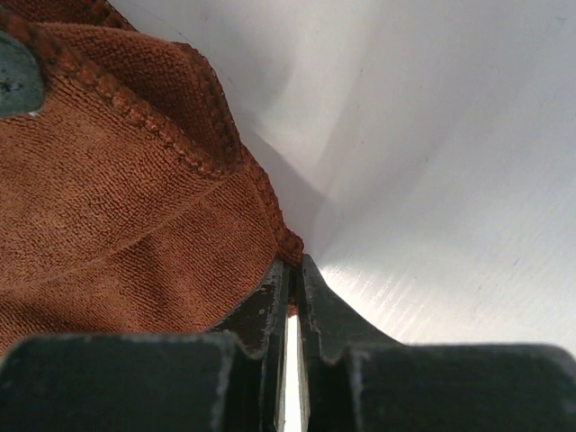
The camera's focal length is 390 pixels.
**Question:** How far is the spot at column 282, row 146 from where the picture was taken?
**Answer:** The spot at column 282, row 146 sits about 13.1cm away.

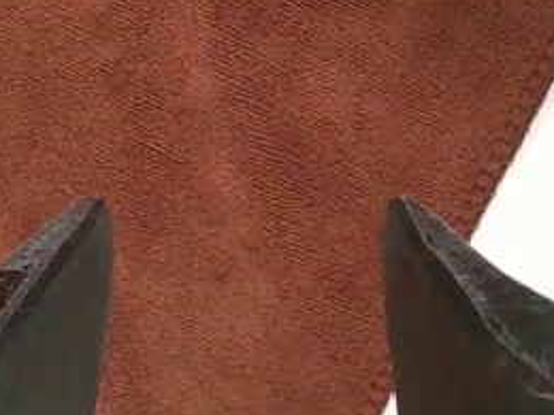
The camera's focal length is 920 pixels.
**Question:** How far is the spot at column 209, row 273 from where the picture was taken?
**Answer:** The spot at column 209, row 273 sits about 23.5cm away.

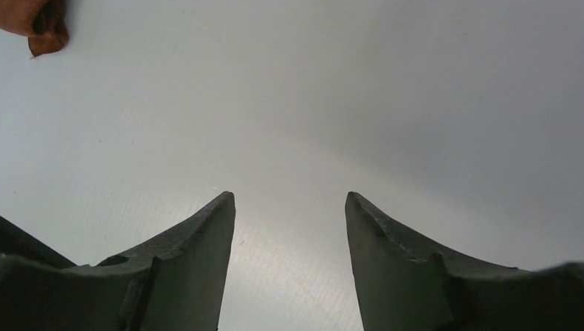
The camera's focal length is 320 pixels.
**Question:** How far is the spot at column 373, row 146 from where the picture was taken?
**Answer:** The spot at column 373, row 146 sits about 23.9cm away.

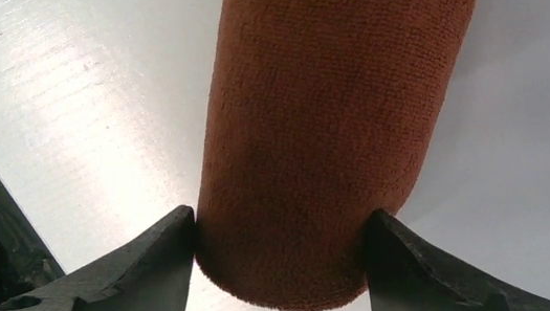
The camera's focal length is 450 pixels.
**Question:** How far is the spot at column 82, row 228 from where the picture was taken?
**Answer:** The spot at column 82, row 228 sits about 18.0cm away.

